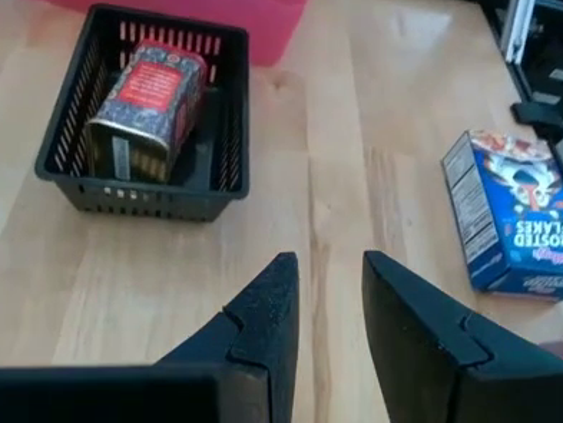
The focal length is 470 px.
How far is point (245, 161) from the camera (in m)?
0.27
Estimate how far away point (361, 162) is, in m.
0.37
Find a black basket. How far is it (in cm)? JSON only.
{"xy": [218, 151], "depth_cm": 32.7}
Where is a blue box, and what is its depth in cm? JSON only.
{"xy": [530, 254], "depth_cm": 29.9}
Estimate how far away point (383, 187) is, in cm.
35.8
